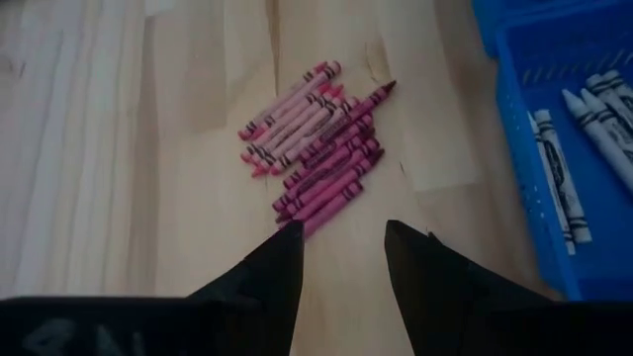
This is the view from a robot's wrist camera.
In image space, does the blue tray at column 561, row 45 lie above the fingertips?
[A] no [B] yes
[B] yes
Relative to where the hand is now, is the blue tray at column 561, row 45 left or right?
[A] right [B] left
[A] right
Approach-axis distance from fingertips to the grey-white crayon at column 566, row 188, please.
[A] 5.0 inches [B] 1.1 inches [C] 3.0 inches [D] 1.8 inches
[C] 3.0 inches
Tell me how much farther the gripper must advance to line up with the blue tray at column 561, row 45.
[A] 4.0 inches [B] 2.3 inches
[A] 4.0 inches
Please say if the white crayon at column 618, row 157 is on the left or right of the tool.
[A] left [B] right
[B] right
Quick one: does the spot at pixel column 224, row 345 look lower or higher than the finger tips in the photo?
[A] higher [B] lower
[B] lower
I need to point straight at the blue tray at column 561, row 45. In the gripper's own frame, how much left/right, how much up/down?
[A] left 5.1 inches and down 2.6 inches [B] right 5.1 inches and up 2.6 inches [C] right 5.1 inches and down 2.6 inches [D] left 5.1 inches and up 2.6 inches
[B] right 5.1 inches and up 2.6 inches
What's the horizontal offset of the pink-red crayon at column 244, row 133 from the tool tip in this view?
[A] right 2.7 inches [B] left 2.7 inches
[B] left 2.7 inches
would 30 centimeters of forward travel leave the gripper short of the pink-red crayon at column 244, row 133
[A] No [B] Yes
[A] No
